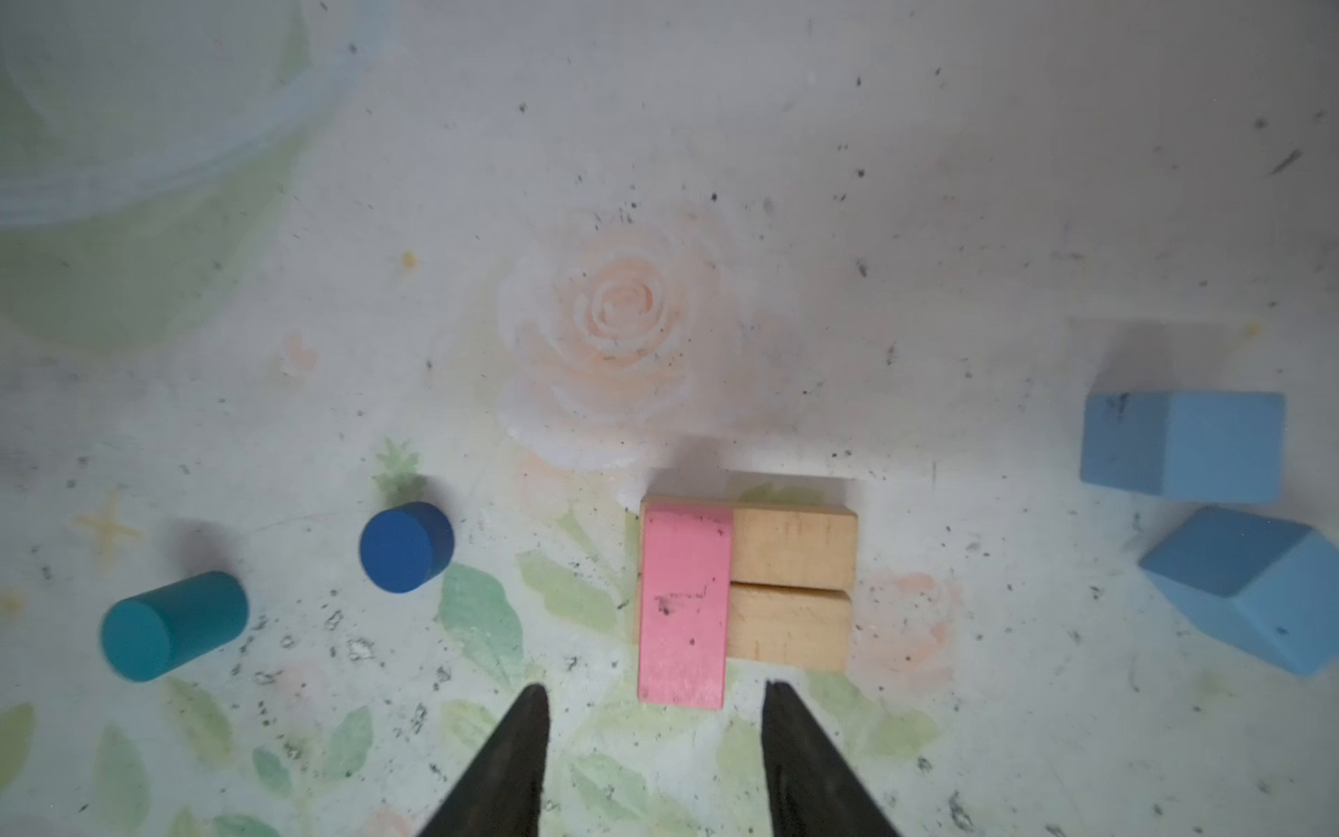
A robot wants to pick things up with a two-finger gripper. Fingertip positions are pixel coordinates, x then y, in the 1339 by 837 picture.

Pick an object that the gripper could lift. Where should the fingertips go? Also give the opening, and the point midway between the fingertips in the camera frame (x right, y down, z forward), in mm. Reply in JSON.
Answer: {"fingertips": [[389, 478], [441, 606]], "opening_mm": 52, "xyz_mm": [-96, 37, 188]}

